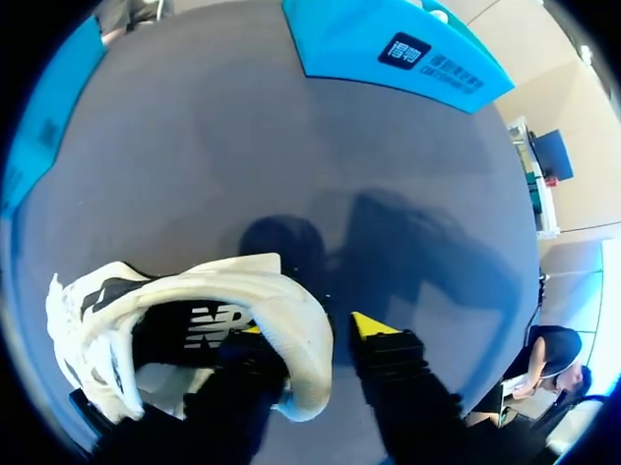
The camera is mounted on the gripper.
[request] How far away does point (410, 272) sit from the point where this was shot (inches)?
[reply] 7.9 in.
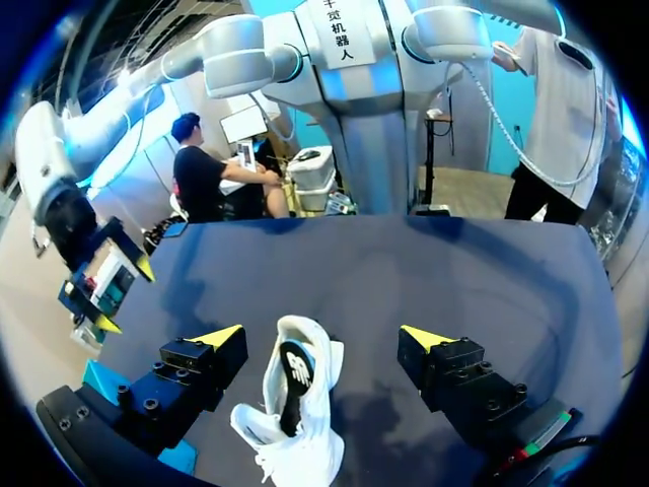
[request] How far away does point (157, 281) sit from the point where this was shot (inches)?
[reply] 22.9 in.
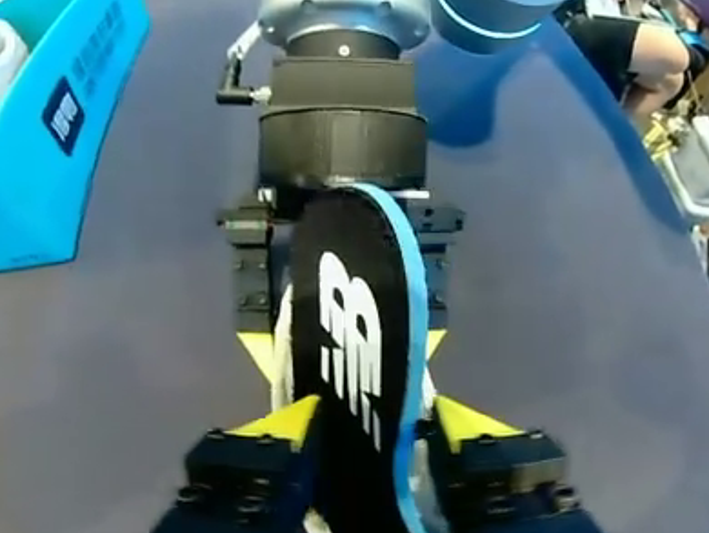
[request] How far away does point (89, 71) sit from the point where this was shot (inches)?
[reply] 10.9 in.
